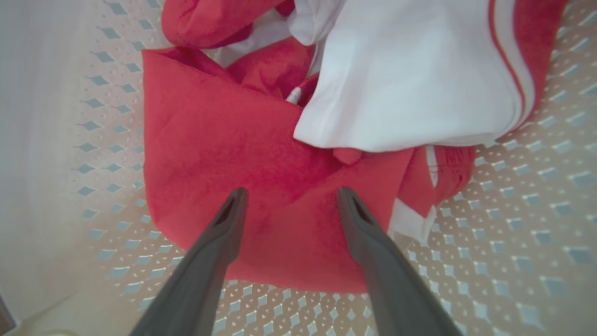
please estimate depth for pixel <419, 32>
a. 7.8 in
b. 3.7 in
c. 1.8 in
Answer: b
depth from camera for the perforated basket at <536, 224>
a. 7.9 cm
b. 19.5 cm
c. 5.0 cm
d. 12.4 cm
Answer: a
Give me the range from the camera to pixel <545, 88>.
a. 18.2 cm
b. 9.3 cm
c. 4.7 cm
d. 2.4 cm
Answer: b
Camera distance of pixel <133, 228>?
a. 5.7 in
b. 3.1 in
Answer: a
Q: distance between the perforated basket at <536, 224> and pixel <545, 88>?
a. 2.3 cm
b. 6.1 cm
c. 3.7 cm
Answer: b
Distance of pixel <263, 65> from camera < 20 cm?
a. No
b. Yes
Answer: b
